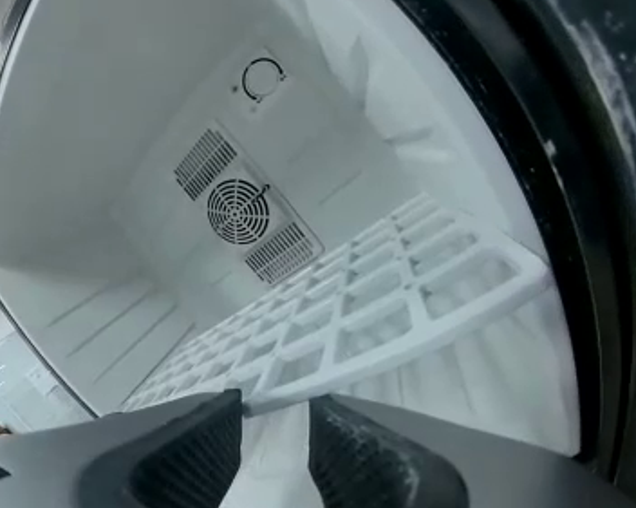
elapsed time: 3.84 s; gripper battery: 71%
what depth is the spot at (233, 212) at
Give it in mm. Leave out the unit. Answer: 312
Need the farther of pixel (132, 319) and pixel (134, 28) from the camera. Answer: pixel (132, 319)
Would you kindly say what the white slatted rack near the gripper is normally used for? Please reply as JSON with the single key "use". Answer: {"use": "holding items inside the compartment"}
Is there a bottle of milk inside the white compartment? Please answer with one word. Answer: No
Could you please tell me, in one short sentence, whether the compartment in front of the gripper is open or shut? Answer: The compartment is open.
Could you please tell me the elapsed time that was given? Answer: 3.84 s
